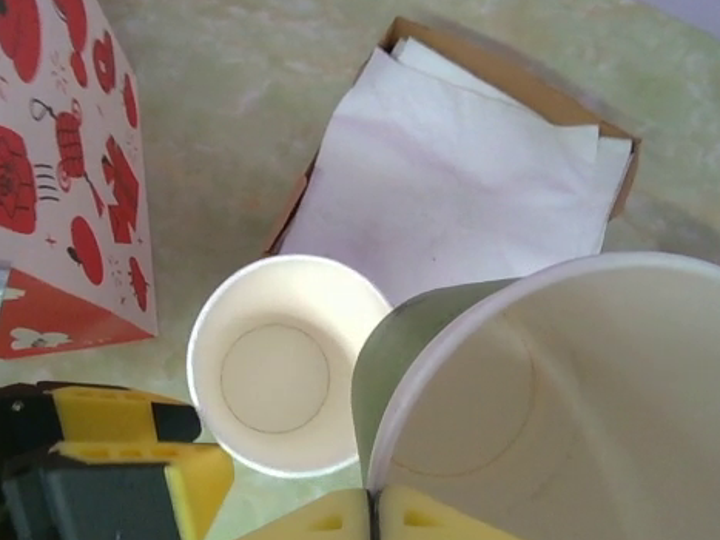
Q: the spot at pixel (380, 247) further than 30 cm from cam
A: Yes.
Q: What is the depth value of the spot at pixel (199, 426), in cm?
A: 27.9 cm.
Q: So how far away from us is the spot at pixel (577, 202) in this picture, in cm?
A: 44.2 cm.
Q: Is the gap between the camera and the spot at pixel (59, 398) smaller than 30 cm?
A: Yes.
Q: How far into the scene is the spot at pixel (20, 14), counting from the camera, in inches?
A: 10.6 in.
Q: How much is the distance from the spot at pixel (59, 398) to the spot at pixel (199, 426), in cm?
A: 6.2 cm.
